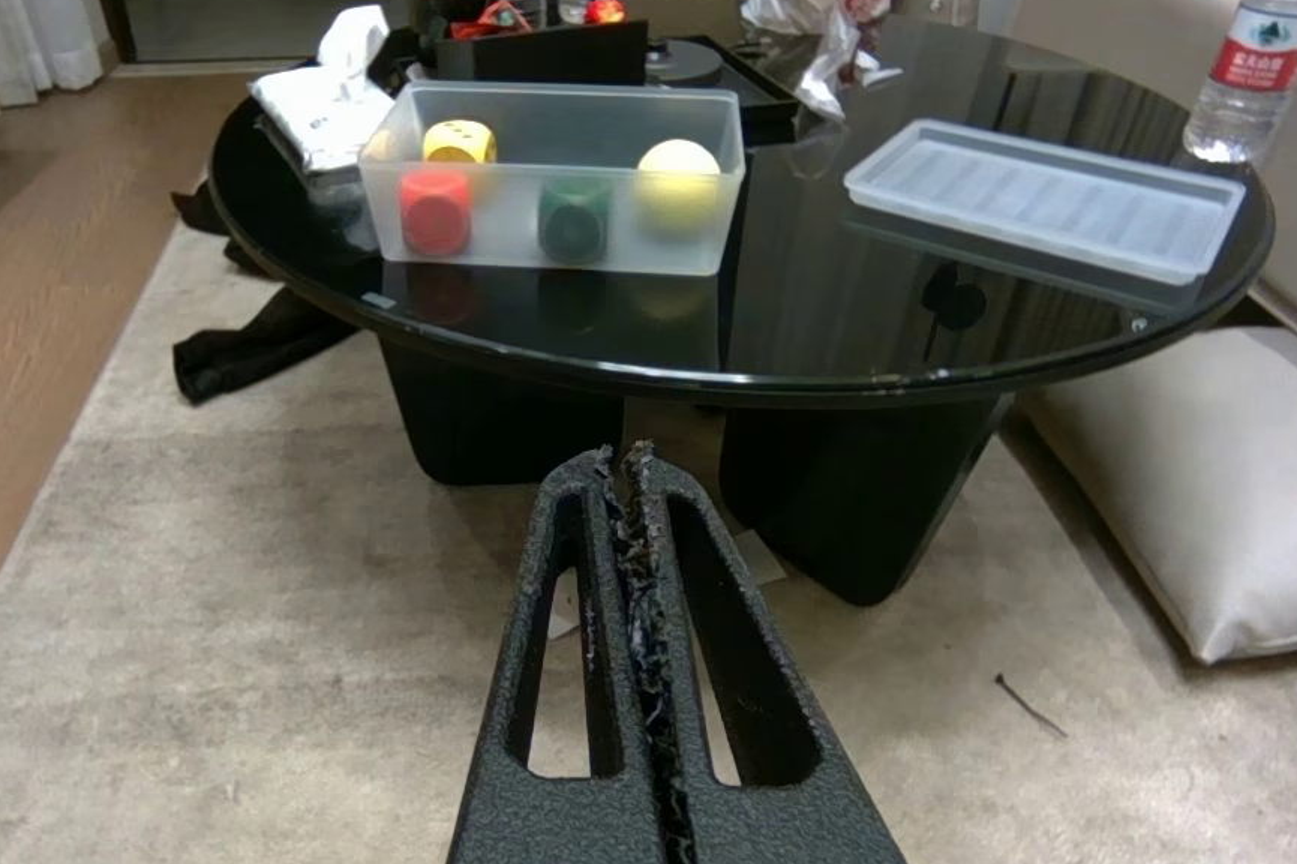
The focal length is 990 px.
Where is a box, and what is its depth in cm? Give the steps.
Location: (552, 207)
Edges: (360, 170), (739, 184)
Size in the image = √((739 − 360)² + (184 − 170)²) = 379 px
True size ≈ 24.9 cm
Distance from the camera = focal length × true size / size in the image = 990 × 24.9 / 379 = 65.0 cm
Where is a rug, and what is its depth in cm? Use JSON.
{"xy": [165, 819], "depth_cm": 82.8}
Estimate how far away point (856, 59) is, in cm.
100.5
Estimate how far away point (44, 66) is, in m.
2.25
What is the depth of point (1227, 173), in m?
0.80
